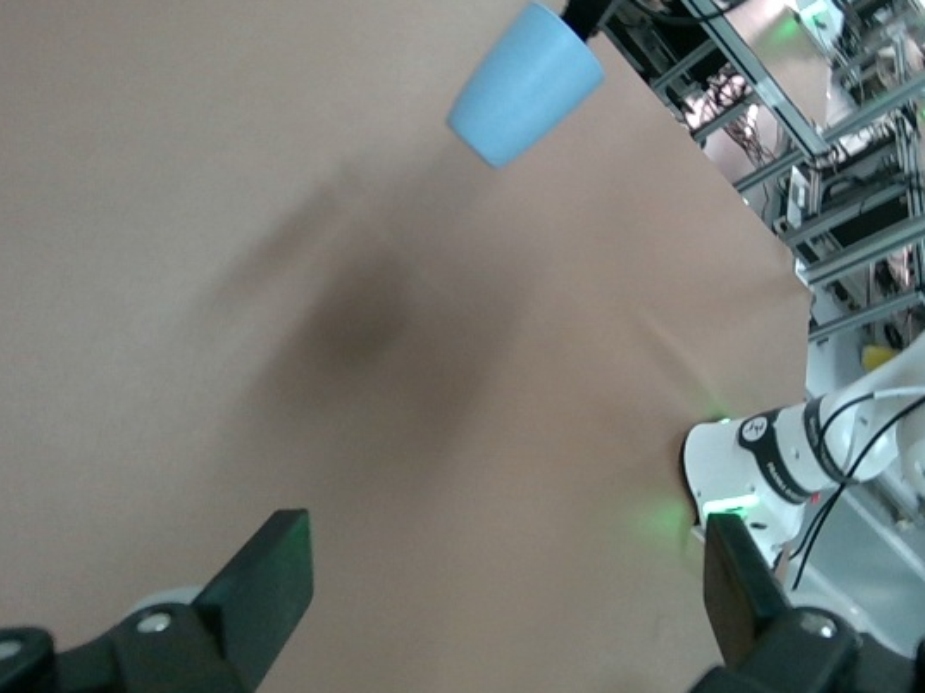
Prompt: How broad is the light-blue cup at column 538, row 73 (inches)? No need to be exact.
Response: 3

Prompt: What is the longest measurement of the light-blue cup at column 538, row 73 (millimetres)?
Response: 111

